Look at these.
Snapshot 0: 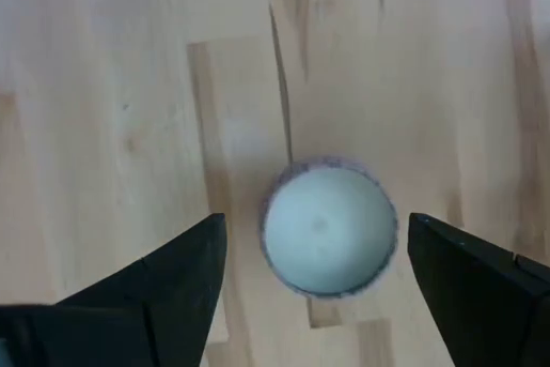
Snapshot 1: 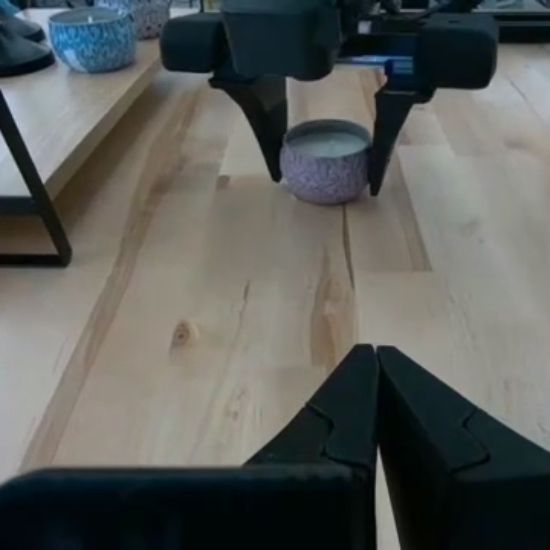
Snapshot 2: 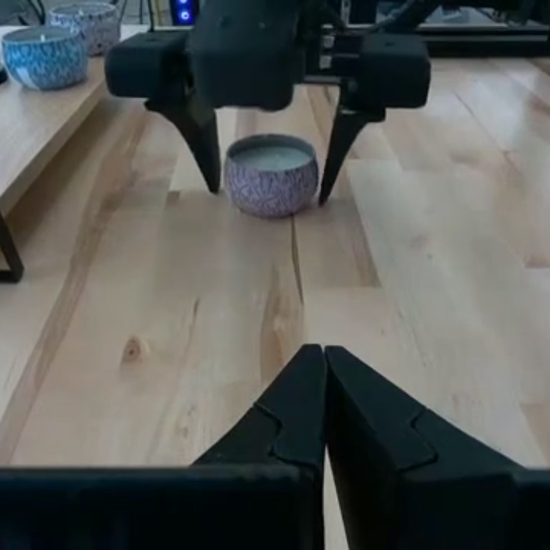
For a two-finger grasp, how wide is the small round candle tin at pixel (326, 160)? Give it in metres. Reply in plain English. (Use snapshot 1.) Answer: 0.054 m, roughly.
